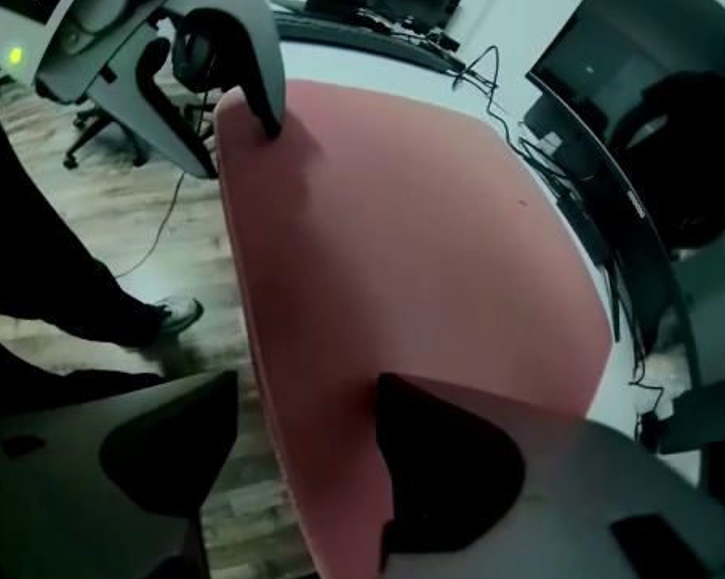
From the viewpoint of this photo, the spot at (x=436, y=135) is 23.6 centimetres away.
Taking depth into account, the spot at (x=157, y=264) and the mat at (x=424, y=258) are 95.0 centimetres apart.
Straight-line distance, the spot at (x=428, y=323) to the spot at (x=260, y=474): 84.3 centimetres.
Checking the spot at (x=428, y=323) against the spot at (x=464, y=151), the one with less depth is the spot at (x=428, y=323).
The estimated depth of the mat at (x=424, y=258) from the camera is 15.4 centimetres.
